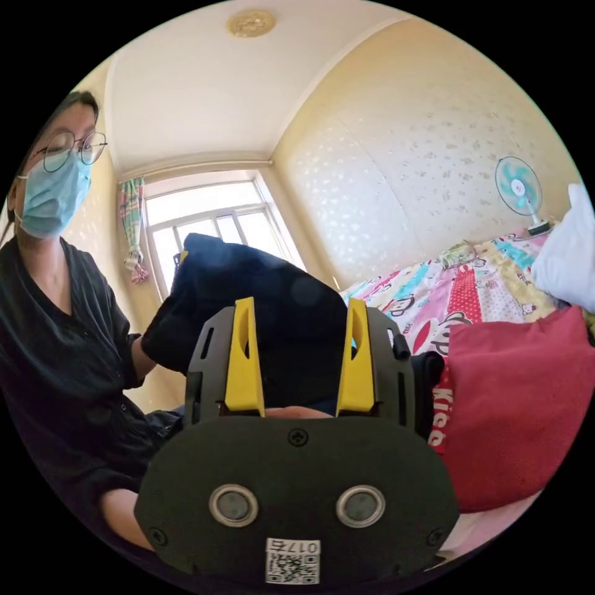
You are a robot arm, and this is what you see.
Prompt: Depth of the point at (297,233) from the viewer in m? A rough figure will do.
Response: 2.4 m.

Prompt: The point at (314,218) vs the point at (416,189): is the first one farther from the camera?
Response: Yes.

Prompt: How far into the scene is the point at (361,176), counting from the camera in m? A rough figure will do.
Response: 1.5 m.

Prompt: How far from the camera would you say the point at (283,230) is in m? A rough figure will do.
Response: 2.4 m.

